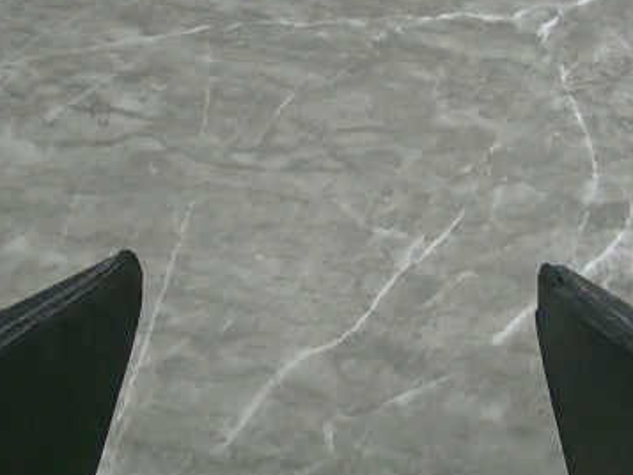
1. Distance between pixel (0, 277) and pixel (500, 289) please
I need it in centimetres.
about 18.3 centimetres
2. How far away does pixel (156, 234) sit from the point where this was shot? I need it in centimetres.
about 26.8 centimetres
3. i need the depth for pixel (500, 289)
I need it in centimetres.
about 26.5 centimetres
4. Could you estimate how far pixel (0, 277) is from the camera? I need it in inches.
about 10.0 inches
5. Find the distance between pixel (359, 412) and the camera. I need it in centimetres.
about 23.7 centimetres
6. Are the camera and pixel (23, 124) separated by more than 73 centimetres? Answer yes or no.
no
